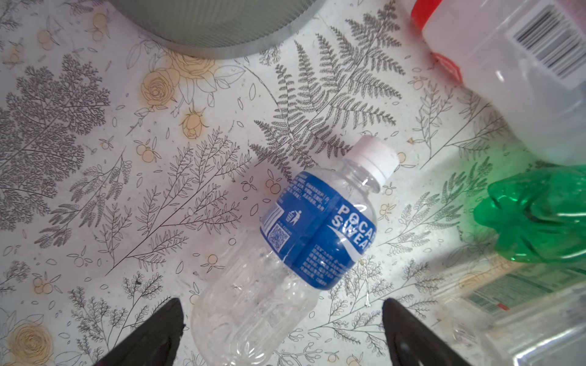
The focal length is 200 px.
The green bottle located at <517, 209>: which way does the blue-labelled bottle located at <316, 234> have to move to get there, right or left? Right
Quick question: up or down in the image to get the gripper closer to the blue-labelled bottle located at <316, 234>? Up
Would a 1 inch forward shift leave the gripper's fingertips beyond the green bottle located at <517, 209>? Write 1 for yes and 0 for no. 0
